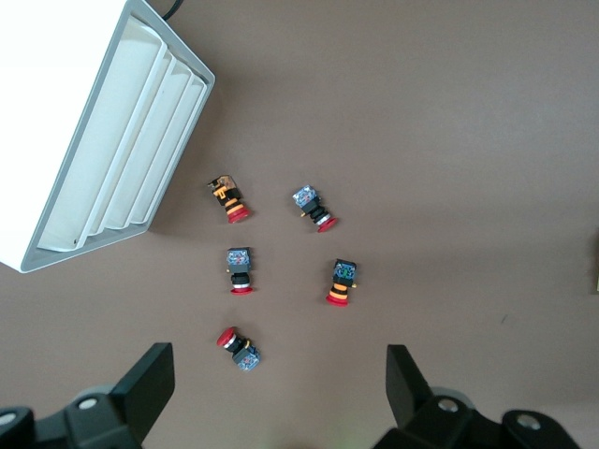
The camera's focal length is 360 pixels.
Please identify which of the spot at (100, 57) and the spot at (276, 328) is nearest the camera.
The spot at (100, 57)
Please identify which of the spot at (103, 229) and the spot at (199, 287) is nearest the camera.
The spot at (103, 229)
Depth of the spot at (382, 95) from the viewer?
Roughly 0.59 meters
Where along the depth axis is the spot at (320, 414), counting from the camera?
Roughly 0.67 meters
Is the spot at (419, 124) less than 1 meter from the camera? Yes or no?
Yes
